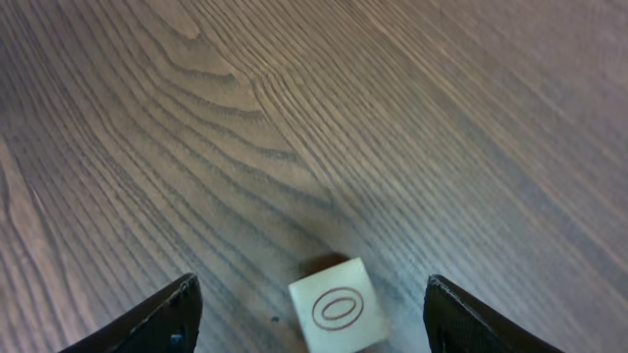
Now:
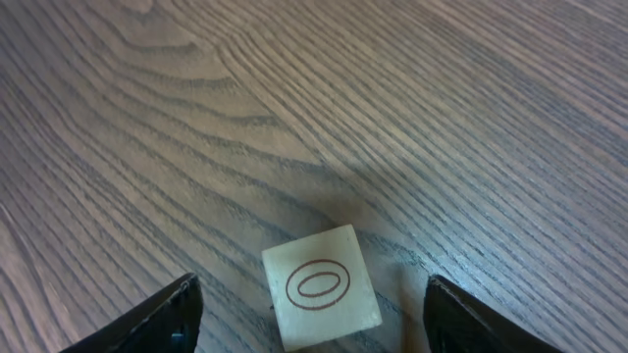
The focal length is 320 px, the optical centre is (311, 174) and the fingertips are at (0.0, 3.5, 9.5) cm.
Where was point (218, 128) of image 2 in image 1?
[244, 155]
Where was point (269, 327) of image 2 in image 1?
[268, 335]
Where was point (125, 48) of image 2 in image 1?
[169, 67]
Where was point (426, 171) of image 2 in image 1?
[416, 222]
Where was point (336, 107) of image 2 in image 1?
[349, 155]
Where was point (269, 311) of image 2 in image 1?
[270, 322]
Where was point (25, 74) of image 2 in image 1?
[71, 73]
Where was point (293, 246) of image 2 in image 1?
[316, 278]
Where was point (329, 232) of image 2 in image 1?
[343, 266]
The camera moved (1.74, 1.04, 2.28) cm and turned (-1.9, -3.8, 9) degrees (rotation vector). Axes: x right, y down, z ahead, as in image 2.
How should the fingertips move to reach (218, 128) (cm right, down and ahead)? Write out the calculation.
Same point in image 1: (244, 155)
Lens distortion: small
With the camera's turn undone = (244, 155) rotated by (1.9, 3.8, -9) degrees = (263, 154)
Parallax in x = 263 − 218 = 45 px
Pixels from centre = 263 − 311 = -48 px
Depth = (focal length × move right − pixels from centre × move ahead) ÷ parallax = (320 × 1.74 − (-48) × 2.28) ÷ 45 = (556.8 − (-109.44)) ÷ 45 = 666.24 ÷ 45 = 14.8 cm
Right of the camera = (x − centre x) × depth ÷ focal length = (218 − 311) × 14.8 ÷ 320 = -4.3 cm
Down from the camera = (y − centre y) × depth ÷ focal length = (128 − 174) × 14.8 ÷ 320 = -2.1 cm
From the fingertips = (right, down, depth) − fingertips = (-4.3, -2.1, 14.8) − (0.0, 3.5, 9.5) = (-4.3, -5.6, 5.3) cm
Between the fingers? no
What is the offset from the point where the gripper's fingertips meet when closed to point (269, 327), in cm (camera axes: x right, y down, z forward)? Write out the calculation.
Same point in image 1: (268, 335)
Lens distortion: small
With the camera's turn undone = (268, 335) rotated by (1.9, 3.8, -9) degrees = (314, 324)
Parallax in x = 314 − 269 = 45 px
Pixels from centre = 314 − 311 = 3 px
Depth = (focal length × move right − pixels from centre × move ahead) ÷ parallax = (320 × 1.74 − 3 × 2.28) ÷ 45 = (556.8 − 6.84) ÷ 45 = 549.96 ÷ 45 = 12.2 cm
Right of the camera = (x − centre x) × depth ÷ focal length = (269 − 311) × 12.2 ÷ 320 = -1.6 cm
Down from the camera = (y − centre y) × depth ÷ focal length = (327 − 174) × 12.2 ÷ 320 = 5.8 cm
From the fingertips = (right, down, depth) − fingertips = (-1.6, 5.8, 12.2) − (0.0, 3.5, 9.5) = (-1.6, 2.3, 2.7) cm
Between the fingers? no
